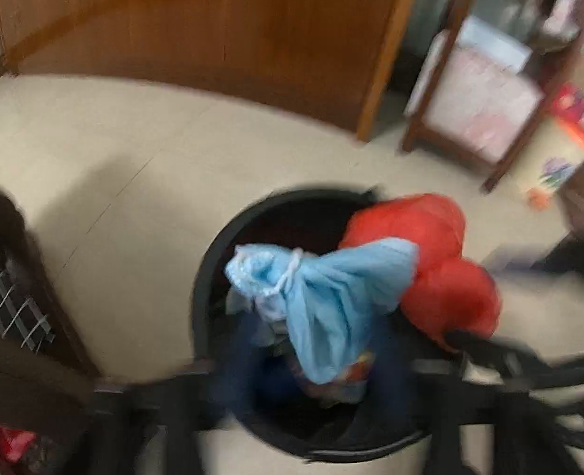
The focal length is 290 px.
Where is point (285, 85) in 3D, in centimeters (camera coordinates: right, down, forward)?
(-2.2, -39.0, 67.1)

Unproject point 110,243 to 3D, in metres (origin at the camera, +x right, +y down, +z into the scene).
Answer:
(-0.355, 0.012, 0.483)

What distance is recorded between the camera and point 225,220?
53.8cm

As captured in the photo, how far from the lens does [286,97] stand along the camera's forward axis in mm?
699

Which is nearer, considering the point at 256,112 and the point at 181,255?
the point at 181,255

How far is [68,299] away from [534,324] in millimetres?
988

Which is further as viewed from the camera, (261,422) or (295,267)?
(261,422)

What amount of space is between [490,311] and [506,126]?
0.663 m

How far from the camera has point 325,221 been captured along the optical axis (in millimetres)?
303

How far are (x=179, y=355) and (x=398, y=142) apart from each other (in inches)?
29.23

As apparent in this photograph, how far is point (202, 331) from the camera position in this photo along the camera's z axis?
0.637ft

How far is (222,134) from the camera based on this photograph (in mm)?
680

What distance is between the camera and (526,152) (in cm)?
66.3

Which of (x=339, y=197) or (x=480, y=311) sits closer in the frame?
(x=480, y=311)

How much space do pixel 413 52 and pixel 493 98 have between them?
1.469 feet

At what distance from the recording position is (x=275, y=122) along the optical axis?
0.727m

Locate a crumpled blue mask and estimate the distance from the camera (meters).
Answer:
(332, 290), 0.113 meters

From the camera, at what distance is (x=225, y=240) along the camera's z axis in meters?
0.239
